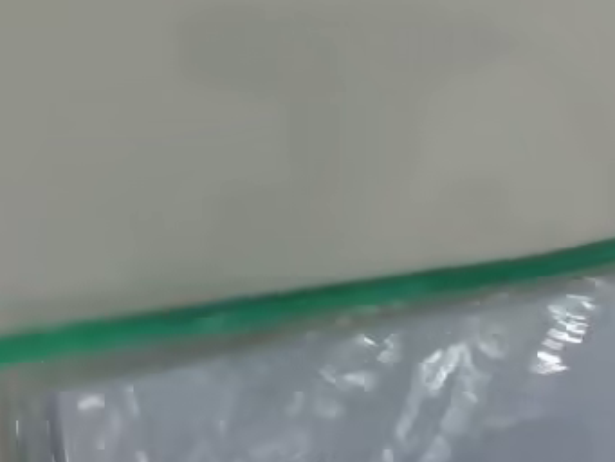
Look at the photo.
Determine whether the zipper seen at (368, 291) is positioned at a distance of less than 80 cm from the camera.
yes
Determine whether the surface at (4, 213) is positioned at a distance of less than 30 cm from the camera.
no
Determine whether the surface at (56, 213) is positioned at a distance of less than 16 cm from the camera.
no
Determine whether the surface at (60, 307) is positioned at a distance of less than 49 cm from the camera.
yes
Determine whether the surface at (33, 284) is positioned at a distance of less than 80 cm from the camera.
yes
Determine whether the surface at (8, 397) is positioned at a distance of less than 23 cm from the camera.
no
